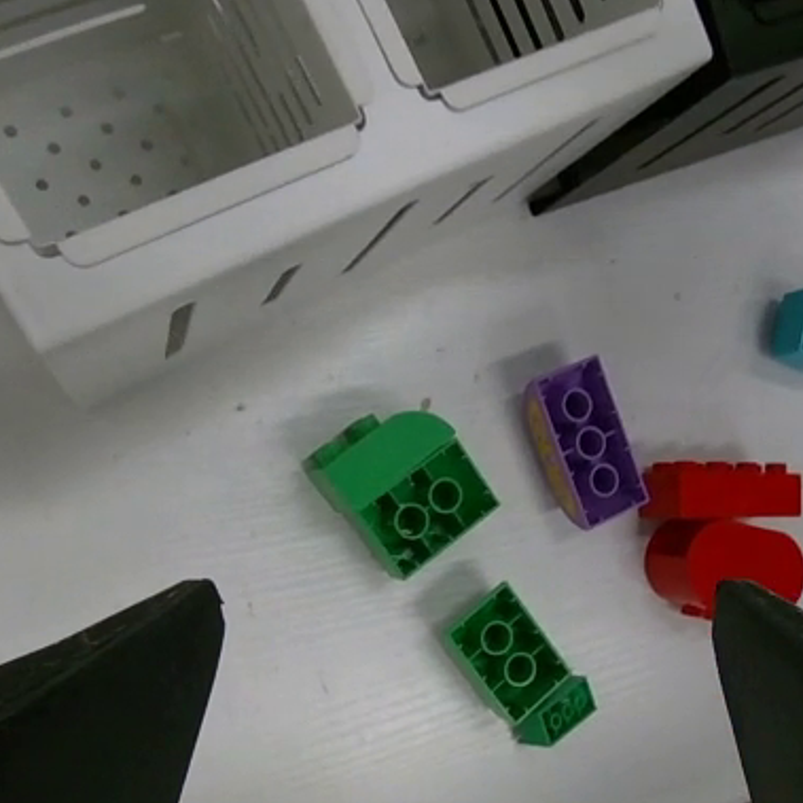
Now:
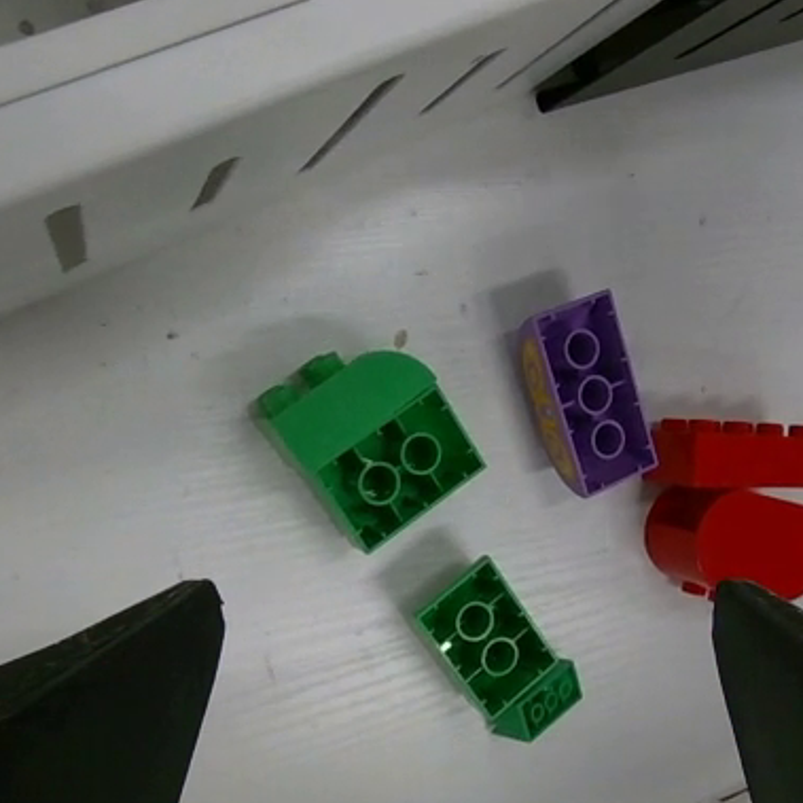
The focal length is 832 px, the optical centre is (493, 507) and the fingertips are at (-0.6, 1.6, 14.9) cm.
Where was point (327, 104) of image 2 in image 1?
[364, 225]
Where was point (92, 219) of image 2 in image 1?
[197, 314]
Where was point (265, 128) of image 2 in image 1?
[319, 244]
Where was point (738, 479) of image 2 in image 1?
[721, 510]
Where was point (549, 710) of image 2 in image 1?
[567, 719]
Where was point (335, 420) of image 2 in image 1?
[373, 469]
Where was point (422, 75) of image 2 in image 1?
[432, 198]
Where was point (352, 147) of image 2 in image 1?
[382, 252]
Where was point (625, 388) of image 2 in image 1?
[616, 436]
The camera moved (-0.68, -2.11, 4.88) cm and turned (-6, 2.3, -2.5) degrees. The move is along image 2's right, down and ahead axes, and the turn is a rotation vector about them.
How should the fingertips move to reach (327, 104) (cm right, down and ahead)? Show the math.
Same point in image 1: (364, 225)
Lens distortion: small, but the point shifts too little to triangulate reliably
Depth by eye ≈ 14.7 cm
Right of the camera = (x − centre x) × depth / focal length = (327 − 493) × 14.7 / 832 = -2.9 cm
Down from the camera = (y − centre y) × depth / focal length = (104 − 507) × 14.7 / 832 = -7.1 cm
From the fingertips = (right, down, depth) − fingertips = (-2.9, -7.1, 14.7) − (-0.6, 1.6, 14.9) = (-2.3, -8.7, -0.2) cm
Between the fingers? no
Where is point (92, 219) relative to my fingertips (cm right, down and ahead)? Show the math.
Same point in image 1: (197, 314)
Lens distortion: small
Without the rotation = (197, 314) rotated by (6, -2.3, 2.5) degrees = (160, 201)
Parallax in x = 160 − 92 = 68 px
Pixels from centre = 160 − 493 = -333 px
Depth = (focal length × move right − pixels from centre × move ahead) / parallax = (832 × (-0.68) − (-333) × 4.88) / 68 = (-565.76 − (-1625.04)) / 68 = 1059.28 / 68 = 15.6 cm
Right of the camera = (x − centre x) × depth / focal length = (92 − 493) × 15.6 / 832 = -7.5 cm
Down from the camera = (y − centre y) × depth / focal length = (219 − 507) × 15.6 / 832 = -5.4 cm
From the fingertips = (right, down, depth) − fingertips = (-7.5, -5.4, 15.6) − (-0.6, 1.6, 14.9) = (-6.9, -7.0, 0.7) cm
Between the fingers? no
